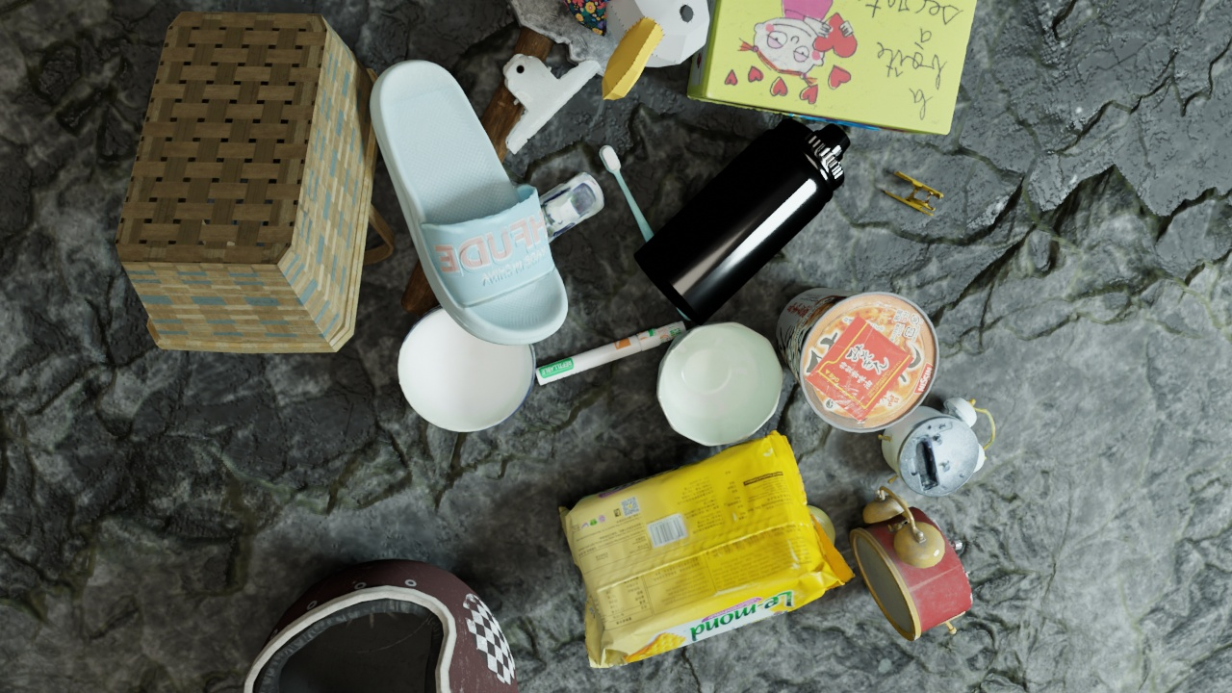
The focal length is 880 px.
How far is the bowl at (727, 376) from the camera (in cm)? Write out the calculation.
Endpoints: (657, 383), (783, 383)
Real size ≈ 11.8 cm
Size in pixels = 783 - 657 = 126 px
Depth = focal length × real size / size in pixels = 880 × 11.8 / 126 = 82.4 cm
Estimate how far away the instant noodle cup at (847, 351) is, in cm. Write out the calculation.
Endpoints: (777, 345), (938, 345)
Real size ≈ 14.6 cm
Size in pixels = 938 - 777 = 161 px
Depth = focal length × real size / size in pixels = 880 × 14.6 / 161 = 79.8 cm
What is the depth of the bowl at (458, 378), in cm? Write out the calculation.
Endpoints: (399, 348), (524, 400)
Real size ≈ 12.0 cm
Size in pixels = √((524 - 399)² + (400 - 348)²) = 135 px
Depth = focal length × real size / size in pixels = 880 × 12.0 / 135 = 78.2 cm
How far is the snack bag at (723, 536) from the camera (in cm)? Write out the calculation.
Endpoints: (585, 649), (844, 560)
Real size ≈ 25.0 cm
Size in pixels = √((844 - 585)² + (649 - 560)²) = 274 px
Depth = focal length × real size / size in pixels = 880 × 25.0 / 274 = 80.3 cm
